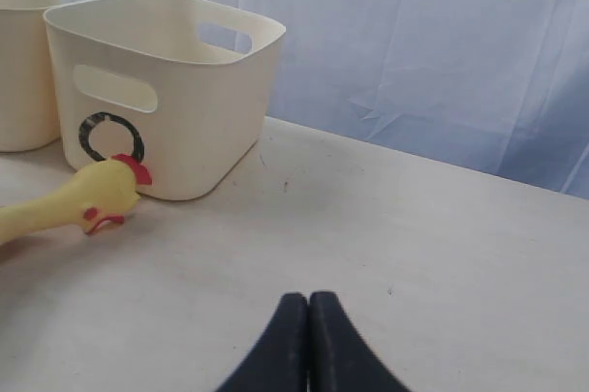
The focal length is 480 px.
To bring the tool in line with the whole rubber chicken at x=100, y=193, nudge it left.
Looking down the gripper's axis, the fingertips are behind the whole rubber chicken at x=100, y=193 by 259 millimeters.
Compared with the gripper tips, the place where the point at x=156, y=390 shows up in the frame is lower.
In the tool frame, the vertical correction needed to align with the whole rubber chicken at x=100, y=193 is 56 millimeters down.
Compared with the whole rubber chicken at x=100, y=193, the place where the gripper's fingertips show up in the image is lower.
